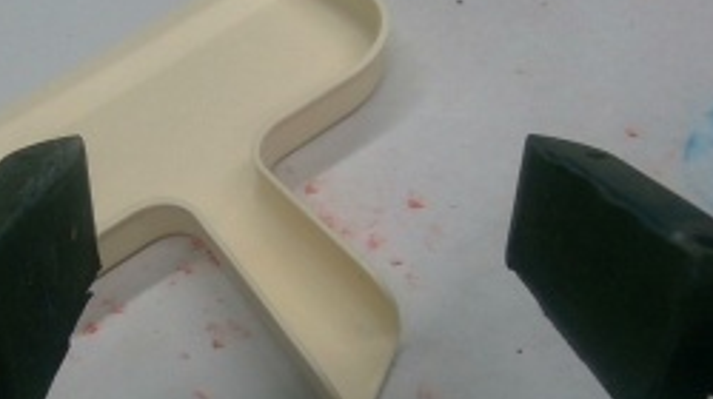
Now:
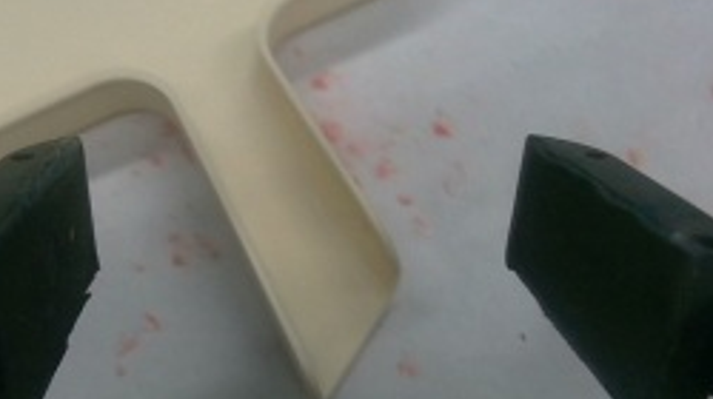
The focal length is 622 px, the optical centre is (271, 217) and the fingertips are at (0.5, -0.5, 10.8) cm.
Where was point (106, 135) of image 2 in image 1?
[146, 259]
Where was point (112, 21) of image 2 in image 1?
[141, 171]
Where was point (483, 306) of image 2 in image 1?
[480, 333]
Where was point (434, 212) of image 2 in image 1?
[422, 266]
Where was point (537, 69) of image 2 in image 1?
[483, 146]
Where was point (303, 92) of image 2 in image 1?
[299, 195]
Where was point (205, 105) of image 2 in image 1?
[223, 215]
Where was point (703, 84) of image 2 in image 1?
[618, 130]
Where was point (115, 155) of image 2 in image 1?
[155, 273]
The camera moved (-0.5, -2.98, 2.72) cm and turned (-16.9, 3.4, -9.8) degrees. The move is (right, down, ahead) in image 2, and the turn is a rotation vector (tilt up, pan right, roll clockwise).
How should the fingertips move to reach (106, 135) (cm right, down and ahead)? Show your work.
Match in image 1: (146, 259)
Lens distortion: small
Without the rotation = (146, 259) rotated by (16.9, -3.4, 9.8) degrees = (113, 47)
Disparity in y = 47 - 135 = -88 px
Pixels from centre = 47 - 217 = -170 px
Depth = (focal length * move down - pixels from centre * move ahead) / disparity = (622 * (-2.98) - (-170) * 2.72) / (-88) = (-1853.56 - (-462.4)) / (-88) = -1391.16 / (-88) = 15.8 cm
Right of the camera = (x - centre x) * depth / focal length = (106 - 271) * 15.8 / 622 = -4.2 cm
Down from the camera = (y - centre y) * depth / focal length = (135 - 217) * 15.8 / 622 = -2.1 cm
From the fingertips = (right, down, depth) - fingertips = (-4.2, -2.1, 15.8) - (0.5, -0.5, 10.8) = (-4.7, -1.6, 5.0) cm
Would the fingertips close on that exact spot? no
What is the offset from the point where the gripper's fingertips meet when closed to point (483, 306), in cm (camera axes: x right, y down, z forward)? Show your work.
Match in image 1: (480, 333)
Lens distortion: small
Without the rotation = (480, 333) rotated by (16.9, -3.4, 9.8) degrees = (430, 178)
Disparity in y = 178 - 306 = -128 px
Pixels from centre = 178 - 217 = -39 px
Depth = (focal length * move down - pixels from centre * move ahead) / disparity = (622 * (-2.98) - (-39) * 2.72) / (-128) = (-1853.56 - (-106.08)) / (-128) = -1747.48 / (-128) = 13.7 cm
Right of the camera = (x - centre x) * depth / focal length = (483 - 271) * 13.7 / 622 = 4.7 cm
Down from the camera = (y - centre y) * depth / focal length = (306 - 217) * 13.7 / 622 = 2.0 cm
From the fingertips = (right, down, depth) - fingertips = (4.7, 2.0, 13.7) - (0.5, -0.5, 10.8) = (4.2, 2.5, 2.9) cm
Would the fingertips close on that exact spot? no
